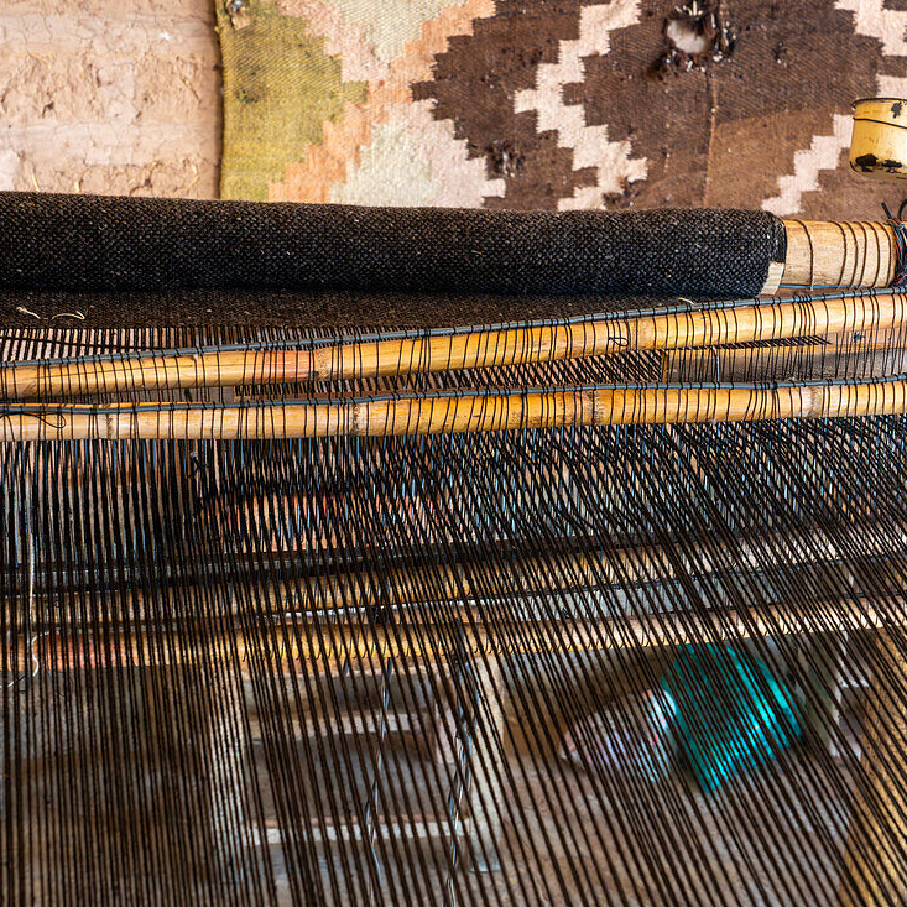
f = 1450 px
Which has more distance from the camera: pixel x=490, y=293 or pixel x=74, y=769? It's pixel x=490, y=293.
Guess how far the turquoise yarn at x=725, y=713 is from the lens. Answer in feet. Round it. The depth is 5 ft.
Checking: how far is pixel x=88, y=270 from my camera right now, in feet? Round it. Estimated at 5 ft.
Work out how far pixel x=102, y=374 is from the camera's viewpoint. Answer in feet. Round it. Estimated at 5 ft.
